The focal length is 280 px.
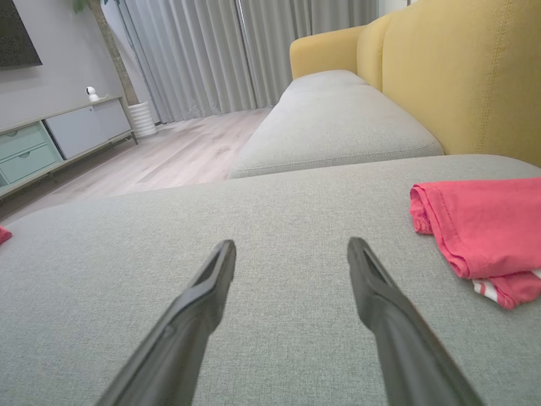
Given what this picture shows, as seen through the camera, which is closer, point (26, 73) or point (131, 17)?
point (26, 73)

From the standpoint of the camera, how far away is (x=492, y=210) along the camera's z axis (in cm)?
26.7

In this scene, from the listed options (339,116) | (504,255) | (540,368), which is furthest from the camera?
(339,116)

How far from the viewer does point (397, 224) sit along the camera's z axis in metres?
0.310

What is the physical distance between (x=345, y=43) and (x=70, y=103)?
104.10 inches

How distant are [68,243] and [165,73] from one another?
402.5cm

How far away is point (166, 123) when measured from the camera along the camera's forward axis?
4186 mm

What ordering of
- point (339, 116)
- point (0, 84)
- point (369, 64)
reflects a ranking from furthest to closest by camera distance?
point (0, 84) → point (369, 64) → point (339, 116)

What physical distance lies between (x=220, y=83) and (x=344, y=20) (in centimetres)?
168.2

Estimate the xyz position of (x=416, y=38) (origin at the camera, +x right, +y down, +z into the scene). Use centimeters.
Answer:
(46.7, -52.7, 88.8)

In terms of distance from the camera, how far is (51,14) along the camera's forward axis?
269.2 cm

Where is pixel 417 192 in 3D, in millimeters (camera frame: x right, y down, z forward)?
(171, -12, 314)

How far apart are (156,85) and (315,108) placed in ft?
11.819

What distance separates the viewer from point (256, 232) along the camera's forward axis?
1.134 feet

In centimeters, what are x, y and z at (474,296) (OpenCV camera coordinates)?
(17.1, 7.8, 21.3)

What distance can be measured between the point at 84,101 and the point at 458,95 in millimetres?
3372

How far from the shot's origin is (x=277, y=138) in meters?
0.816

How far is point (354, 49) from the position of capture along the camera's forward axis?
8.353 ft

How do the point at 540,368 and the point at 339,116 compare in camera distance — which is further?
the point at 339,116

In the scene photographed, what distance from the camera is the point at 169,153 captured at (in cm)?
251.6

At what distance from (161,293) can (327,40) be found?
2877 mm

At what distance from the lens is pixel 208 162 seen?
205.4 cm

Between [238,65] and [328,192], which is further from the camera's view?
[238,65]
